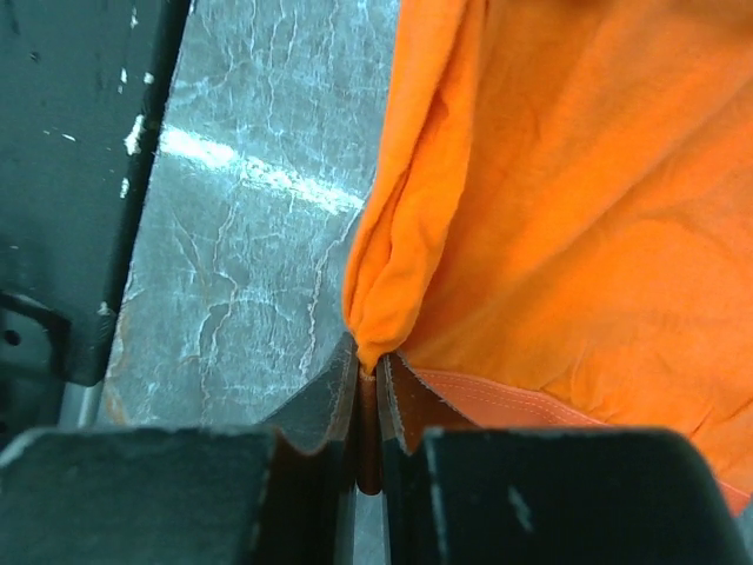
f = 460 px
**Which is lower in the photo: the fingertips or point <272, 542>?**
Point <272, 542>.

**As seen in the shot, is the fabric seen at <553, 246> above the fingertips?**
Yes.

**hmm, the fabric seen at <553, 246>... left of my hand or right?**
Right.

